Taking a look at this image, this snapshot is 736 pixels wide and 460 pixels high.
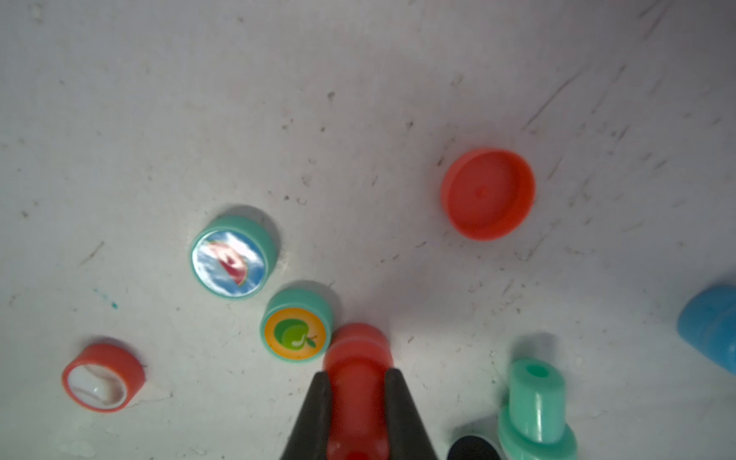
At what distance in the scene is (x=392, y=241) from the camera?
9.8 cm

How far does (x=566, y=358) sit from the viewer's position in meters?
0.121

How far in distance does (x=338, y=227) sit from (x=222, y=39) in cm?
6.0

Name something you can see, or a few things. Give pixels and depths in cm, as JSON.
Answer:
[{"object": "apple-sticker stamp", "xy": [296, 325], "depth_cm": 10.0}, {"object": "teal stamp", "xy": [535, 411], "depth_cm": 10.8}, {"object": "red stamp", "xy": [357, 350], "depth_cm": 9.9}, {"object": "watermelon-sticker stamp", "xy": [231, 257], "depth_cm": 9.0}]

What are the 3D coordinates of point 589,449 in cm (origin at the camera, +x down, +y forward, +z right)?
(9.8, 14.2, 10.6)

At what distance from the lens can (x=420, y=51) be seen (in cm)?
7.9

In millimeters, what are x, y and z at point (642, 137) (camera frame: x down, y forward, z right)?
(-26, 90, 84)

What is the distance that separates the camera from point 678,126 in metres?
0.089

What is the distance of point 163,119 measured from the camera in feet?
0.265

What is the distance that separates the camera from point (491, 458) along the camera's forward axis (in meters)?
0.121

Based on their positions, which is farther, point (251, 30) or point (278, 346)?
point (278, 346)

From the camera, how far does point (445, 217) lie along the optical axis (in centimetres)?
9.6

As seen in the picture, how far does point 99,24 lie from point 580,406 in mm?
217

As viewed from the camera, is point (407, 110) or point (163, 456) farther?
point (163, 456)

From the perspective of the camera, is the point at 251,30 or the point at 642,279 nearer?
the point at 251,30

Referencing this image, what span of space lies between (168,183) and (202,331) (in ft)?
0.181

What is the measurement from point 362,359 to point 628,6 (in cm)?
12.1

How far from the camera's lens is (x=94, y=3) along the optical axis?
0.070 meters
